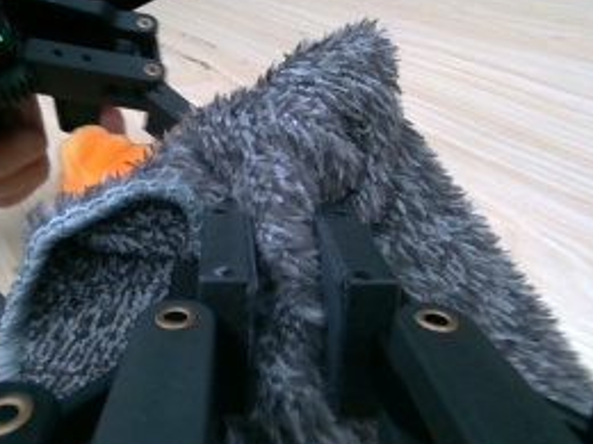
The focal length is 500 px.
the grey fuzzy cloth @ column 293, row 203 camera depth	93 mm
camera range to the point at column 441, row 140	295 mm
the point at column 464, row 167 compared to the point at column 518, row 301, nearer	The point at column 518, row 301
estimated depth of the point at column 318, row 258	91 mm
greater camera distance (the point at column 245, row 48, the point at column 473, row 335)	The point at column 245, row 48
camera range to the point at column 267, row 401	80 mm
